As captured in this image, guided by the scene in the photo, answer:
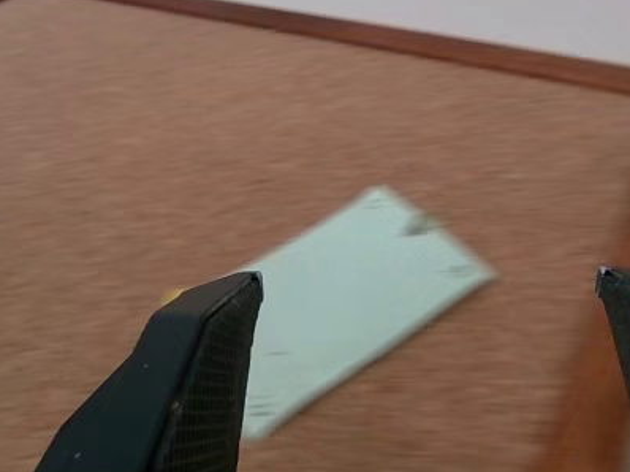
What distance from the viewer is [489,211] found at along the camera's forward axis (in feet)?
0.602

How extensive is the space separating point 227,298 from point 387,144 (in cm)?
13.8

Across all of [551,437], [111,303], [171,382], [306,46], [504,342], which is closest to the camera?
[171,382]

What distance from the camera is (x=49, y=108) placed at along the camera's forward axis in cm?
26.5

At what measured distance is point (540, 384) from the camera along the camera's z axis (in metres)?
0.139

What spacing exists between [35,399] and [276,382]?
5.9 cm

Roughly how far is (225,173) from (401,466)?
4.71 inches

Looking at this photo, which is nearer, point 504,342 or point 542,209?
point 504,342

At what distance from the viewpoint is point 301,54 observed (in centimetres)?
27.1

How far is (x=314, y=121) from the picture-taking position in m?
0.232

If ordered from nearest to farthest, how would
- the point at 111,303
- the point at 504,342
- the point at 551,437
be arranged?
the point at 551,437, the point at 504,342, the point at 111,303

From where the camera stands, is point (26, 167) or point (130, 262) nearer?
point (130, 262)

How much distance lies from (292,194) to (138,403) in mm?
139

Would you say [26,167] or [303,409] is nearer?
[303,409]

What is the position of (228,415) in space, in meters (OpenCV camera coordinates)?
(-0.011, 0.024, 0.084)

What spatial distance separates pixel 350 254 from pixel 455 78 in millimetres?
104

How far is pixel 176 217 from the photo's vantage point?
0.201m

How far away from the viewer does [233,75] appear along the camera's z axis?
265mm

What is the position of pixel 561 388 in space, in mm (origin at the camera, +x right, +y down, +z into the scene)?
(56, 35, 138)

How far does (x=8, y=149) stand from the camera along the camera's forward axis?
0.803 feet

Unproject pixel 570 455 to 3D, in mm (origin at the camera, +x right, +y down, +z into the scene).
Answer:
(53, 46, 125)

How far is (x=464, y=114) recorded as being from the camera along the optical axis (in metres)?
0.223
